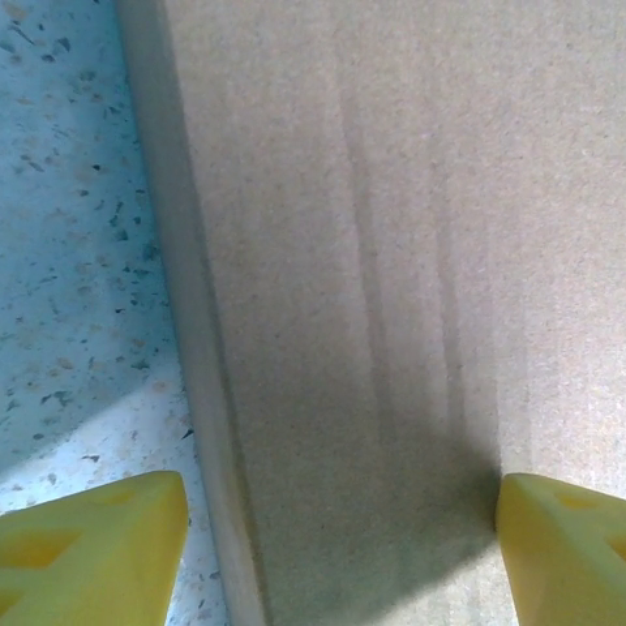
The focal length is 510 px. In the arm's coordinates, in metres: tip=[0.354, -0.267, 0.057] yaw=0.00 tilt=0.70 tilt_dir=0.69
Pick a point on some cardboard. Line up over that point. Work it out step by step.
Cardboard: pixel (454, 222)
Going straight down, the gripper lands at: (340, 498)
Offset right in the picture ≈ 0.015 m
Offset up in the picture ≈ 0.050 m
Picture right, in the arm's axes = (cos(yaw), sin(yaw)) = (cos(0.00), sin(0.00)) = (1.000, 0.000)
Picture up, in the arm's axes = (-sin(yaw), cos(yaw)) = (0.000, 1.000)
Move = offset right × picture right + offset up × picture up = 0.015 × (1.000, 0.000) + 0.050 × (0.000, 1.000) = (0.015, 0.050) m
New position = tip + move = (0.354, -0.267) + (0.015, 0.050) = (0.369, -0.217) m
Distance to move = √(0.015² + 0.050²) = 0.052 m
Lined up before moving (within 0.02 m)? 0.052 ≥ 0.02, so no
